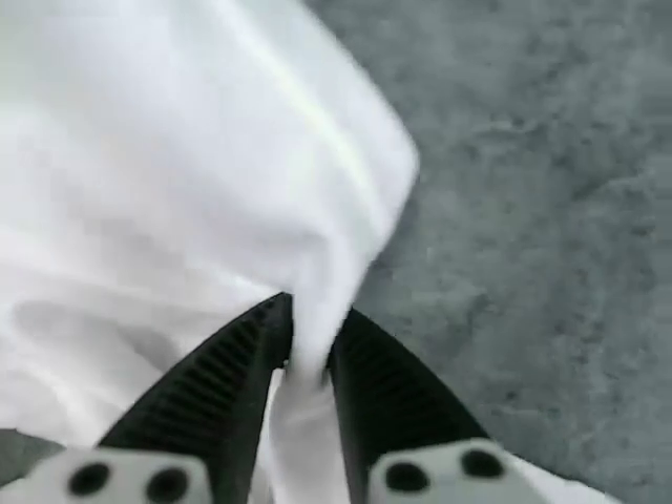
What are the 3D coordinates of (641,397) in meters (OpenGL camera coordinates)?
(0.091, -0.044, -0.140)

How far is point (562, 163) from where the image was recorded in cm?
10.9

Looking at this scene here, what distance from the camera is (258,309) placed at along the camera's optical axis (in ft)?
0.407

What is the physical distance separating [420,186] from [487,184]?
16 mm

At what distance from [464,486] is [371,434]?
0.019 meters

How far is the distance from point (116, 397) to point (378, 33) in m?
0.120

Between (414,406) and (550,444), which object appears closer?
(414,406)

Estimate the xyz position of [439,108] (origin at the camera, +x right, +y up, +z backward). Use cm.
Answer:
(2.4, 3.0, -10.4)

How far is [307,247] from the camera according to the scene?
124 mm

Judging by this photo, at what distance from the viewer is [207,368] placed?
0.101 m

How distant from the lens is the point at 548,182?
111mm

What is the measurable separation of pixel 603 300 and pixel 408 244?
2.14 inches

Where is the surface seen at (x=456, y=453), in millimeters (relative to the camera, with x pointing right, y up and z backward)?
(21, -34, -78)

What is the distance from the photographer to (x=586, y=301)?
0.413 ft

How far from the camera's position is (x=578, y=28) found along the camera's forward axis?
9.6 centimetres

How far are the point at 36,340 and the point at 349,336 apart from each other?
3.43 inches

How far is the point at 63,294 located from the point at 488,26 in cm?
12.4

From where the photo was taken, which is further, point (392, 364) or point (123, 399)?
point (123, 399)

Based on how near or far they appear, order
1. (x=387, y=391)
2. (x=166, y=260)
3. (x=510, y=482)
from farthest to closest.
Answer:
(x=166, y=260)
(x=387, y=391)
(x=510, y=482)

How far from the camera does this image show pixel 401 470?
0.076 metres

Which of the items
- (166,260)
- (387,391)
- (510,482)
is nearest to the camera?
(510,482)

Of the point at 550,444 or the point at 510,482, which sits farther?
the point at 550,444

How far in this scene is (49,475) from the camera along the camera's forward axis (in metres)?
0.072
